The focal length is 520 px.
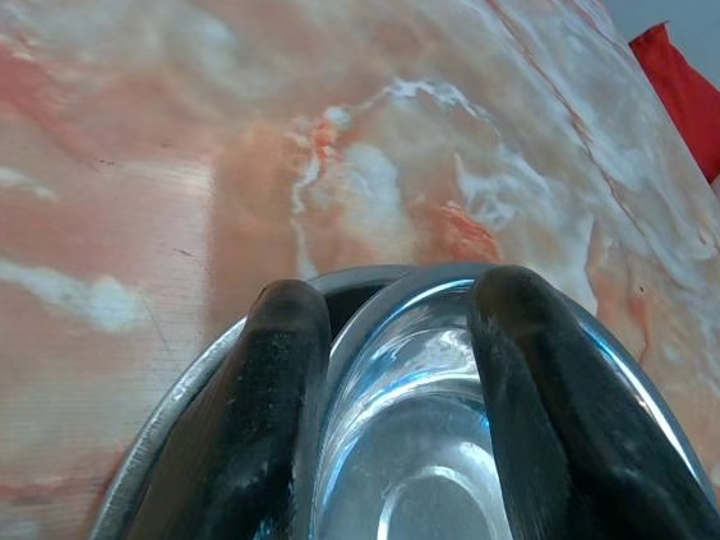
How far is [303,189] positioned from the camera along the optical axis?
206 mm

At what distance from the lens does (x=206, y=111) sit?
0.201 meters

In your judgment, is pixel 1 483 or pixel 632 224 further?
pixel 632 224

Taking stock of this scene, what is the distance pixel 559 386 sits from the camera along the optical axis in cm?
6.5

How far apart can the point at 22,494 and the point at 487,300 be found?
11.1 cm

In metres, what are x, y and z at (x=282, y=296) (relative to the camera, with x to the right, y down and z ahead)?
(-0.014, 0.005, 0.094)

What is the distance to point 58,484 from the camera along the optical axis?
0.119m

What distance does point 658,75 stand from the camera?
88.1 cm

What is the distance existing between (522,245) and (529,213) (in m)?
0.027

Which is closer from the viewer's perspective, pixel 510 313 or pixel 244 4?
pixel 510 313

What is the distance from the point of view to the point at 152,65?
0.199m

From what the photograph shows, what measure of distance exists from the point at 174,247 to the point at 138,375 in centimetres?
4.4

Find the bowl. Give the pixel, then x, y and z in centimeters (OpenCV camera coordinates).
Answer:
(423, 485), at (1.8, 6.3, 15.0)

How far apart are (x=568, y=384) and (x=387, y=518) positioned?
0.319 feet

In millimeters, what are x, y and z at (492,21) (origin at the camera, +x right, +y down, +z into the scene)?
(100, -188, 393)

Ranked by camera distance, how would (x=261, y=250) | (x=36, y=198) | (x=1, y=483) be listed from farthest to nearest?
(x=261, y=250), (x=36, y=198), (x=1, y=483)

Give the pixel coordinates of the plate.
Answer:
(156, 446)

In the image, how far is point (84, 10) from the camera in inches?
7.73

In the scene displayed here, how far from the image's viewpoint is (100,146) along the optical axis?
0.170 metres
